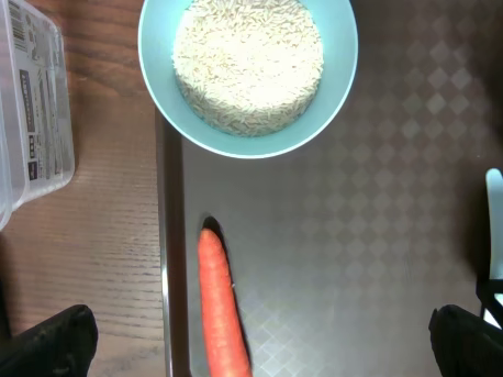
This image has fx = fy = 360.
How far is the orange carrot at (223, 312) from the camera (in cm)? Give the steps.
Actual size ≈ 2.4 cm
Edges: (202, 316), (236, 310)
Size in pixels = √((236 - 202)² + (316 - 310)²) = 35 px
Depth = focal length · actual size / size in pixels = 360 · 2.4 / 35 = 24.7 cm
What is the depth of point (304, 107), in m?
0.232
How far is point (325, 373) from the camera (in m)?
0.285
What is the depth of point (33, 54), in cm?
18.7
